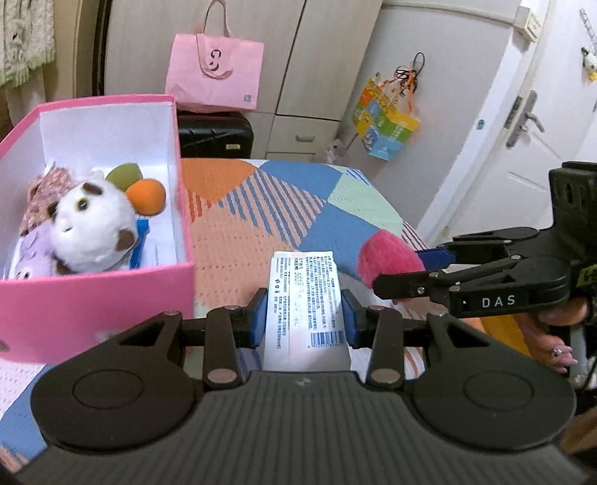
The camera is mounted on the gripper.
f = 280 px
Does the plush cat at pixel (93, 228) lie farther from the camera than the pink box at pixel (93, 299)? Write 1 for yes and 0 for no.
1

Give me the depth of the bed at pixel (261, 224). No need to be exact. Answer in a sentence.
Measured from the camera, the bed at pixel (261, 224) is 0.33 m away.

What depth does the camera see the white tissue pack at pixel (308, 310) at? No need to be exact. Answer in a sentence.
The white tissue pack at pixel (308, 310) sits 0.14 m from the camera.

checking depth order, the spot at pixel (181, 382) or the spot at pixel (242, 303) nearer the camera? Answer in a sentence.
In this photo, of the spot at pixel (181, 382) and the spot at pixel (242, 303), the one closer to the camera is the spot at pixel (181, 382).

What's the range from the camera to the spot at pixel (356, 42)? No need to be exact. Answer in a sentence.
In this image, the depth of the spot at pixel (356, 42) is roughly 0.97 m.

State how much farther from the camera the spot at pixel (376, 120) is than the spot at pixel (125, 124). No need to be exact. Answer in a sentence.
The front-to-back separation from the spot at pixel (125, 124) back to the spot at pixel (376, 120) is 0.59 m.

